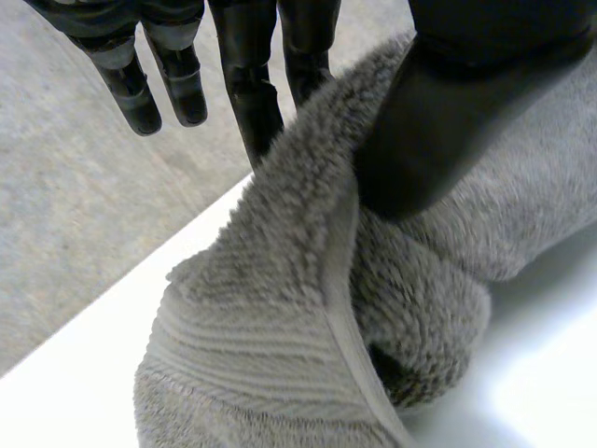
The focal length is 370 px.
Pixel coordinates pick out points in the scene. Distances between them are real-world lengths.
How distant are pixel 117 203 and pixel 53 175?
0.334 ft

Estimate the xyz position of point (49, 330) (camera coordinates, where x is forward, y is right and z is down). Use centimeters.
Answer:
(59.4, -40.8, 17.0)

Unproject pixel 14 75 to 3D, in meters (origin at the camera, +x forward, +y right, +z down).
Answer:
(0.545, -0.428, -0.228)

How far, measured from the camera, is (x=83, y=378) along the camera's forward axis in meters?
0.42

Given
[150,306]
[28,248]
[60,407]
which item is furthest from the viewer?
[28,248]

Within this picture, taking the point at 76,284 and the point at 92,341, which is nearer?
the point at 92,341

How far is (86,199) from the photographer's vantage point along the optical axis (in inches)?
23.98

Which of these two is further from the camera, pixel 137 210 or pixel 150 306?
pixel 137 210

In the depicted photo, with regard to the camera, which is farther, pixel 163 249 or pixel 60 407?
pixel 163 249

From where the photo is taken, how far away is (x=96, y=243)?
24.54 inches

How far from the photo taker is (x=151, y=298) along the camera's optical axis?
0.50 meters

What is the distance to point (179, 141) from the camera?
687 mm

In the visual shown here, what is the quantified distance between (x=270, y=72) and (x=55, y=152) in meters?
0.44

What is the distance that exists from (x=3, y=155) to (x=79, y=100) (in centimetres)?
14.0

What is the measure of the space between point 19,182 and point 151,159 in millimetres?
201

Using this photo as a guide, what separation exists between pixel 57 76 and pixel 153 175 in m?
0.21

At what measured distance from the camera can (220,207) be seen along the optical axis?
68.7 centimetres

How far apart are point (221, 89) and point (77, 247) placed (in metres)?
0.39

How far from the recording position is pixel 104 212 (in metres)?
0.63

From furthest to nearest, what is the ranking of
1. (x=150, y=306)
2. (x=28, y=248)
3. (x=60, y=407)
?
(x=28, y=248) → (x=150, y=306) → (x=60, y=407)

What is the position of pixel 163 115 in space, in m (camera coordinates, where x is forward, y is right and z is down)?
(0.667, -0.248, -0.205)

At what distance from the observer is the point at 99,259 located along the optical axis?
0.63m

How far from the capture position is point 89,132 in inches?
23.78
